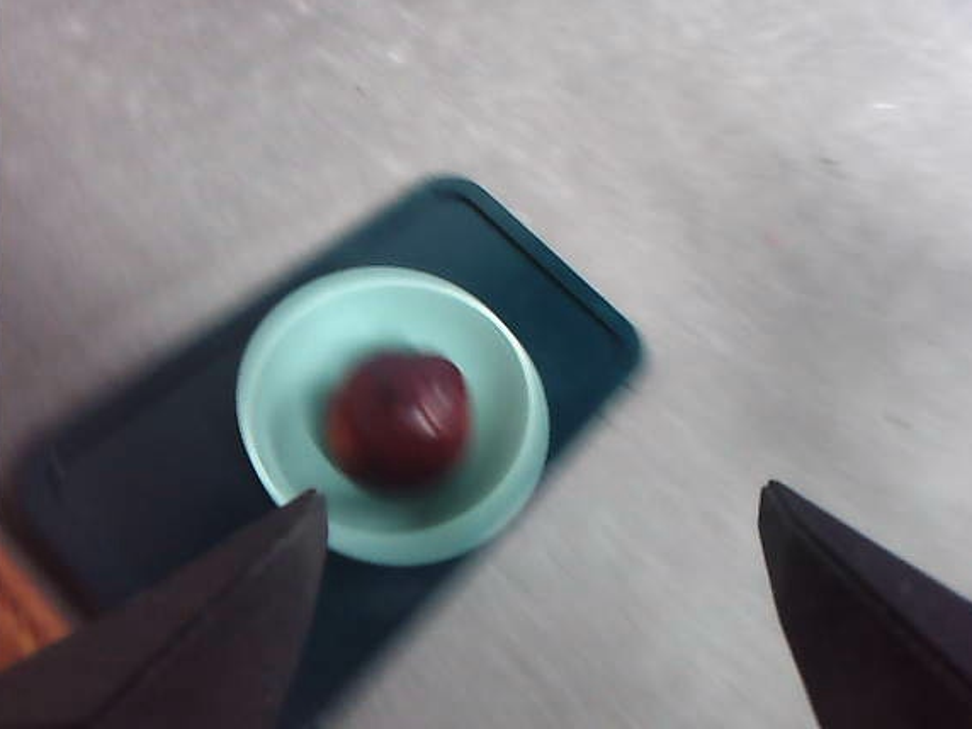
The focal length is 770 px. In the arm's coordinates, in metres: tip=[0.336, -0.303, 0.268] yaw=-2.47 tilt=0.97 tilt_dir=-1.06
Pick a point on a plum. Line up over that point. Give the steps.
Plum: at (400, 417)
Spot straight below the gripper: (422, 718)
Offset right in the picture ~ -0.024 m
Offset up in the picture ~ 0.102 m
Picture right, in the arm's axes = (cos(yaw), sin(yaw)) = (cos(-2.47), sin(-2.47)) = (-0.783, -0.622)
Picture up, in the arm's axes = (-sin(yaw), cos(yaw)) = (0.622, -0.783)
Move = offset right * picture right + offset up * picture up = -0.024 * (-0.783, -0.622) + 0.102 * (0.622, -0.783) = (0.082, -0.065) m
Target = tip + move = (0.336, -0.303) + (0.082, -0.065) = (0.418, -0.368) m
Length of the move = sqrt(0.082**2 + (-0.065)**2) = 0.105 m
Lined up before the move (within 0.02 m)? 0.105 >= 0.02, so no
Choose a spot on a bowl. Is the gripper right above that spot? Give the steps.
Bowl: at (502, 340)
Spot straight below the gripper: (422, 718)
Offset right in the picture ~ 0.018 m
Offset up in the picture ~ 0.147 m
Picture right, in the arm's axes = (cos(yaw), sin(yaw)) = (cos(-2.47), sin(-2.47)) = (-0.783, -0.622)
Picture up, in the arm's axes = (-sin(yaw), cos(yaw)) = (0.622, -0.783)
Move = offset right * picture right + offset up * picture up = 0.018 * (-0.783, -0.622) + 0.147 * (0.622, -0.783) = (0.077, -0.126) m
Target = tip + move = (0.336, -0.303) + (0.077, -0.126) = (0.413, -0.429) m
Length of the move = sqrt(0.077**2 + (-0.126)**2) = 0.148 m
Lined up (within 0.02 m)? 0.148 >= 0.02, so no
